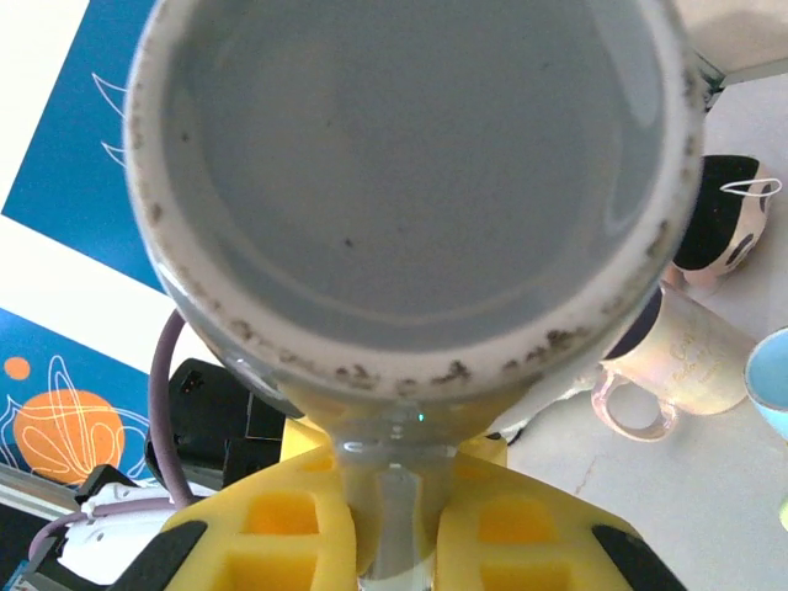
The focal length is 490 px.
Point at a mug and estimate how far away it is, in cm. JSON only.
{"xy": [680, 351], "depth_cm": 37.6}
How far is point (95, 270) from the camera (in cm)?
67.2
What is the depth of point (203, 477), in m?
0.256
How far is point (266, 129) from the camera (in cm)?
6.2
